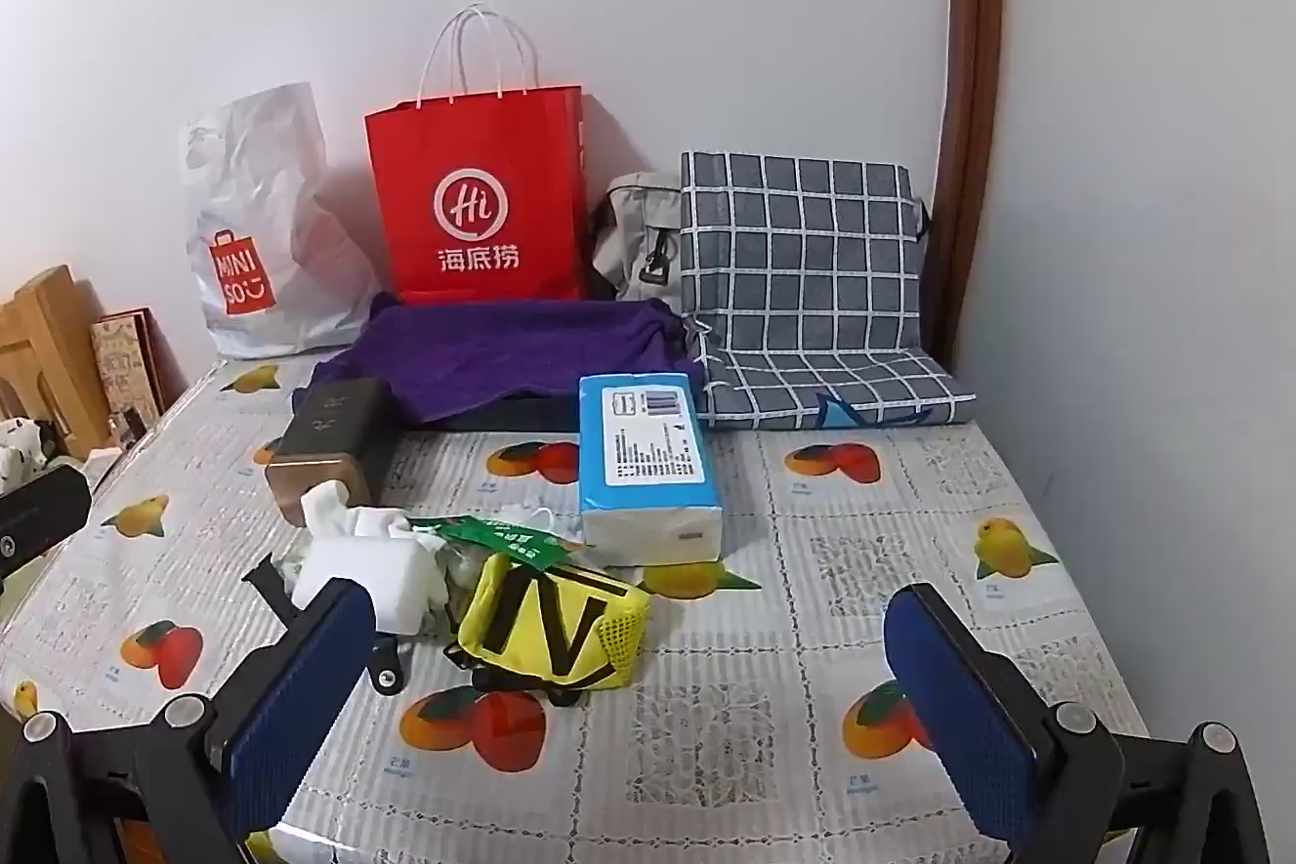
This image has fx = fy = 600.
Give me the width of the blue tissue pack, please. In m, please. Digits only.
Answer: 0.09
Estimate the distance that separates the green packet near (533,548) and the white sponge block near (398,574). In m, please. Digits only.
Answer: 0.08
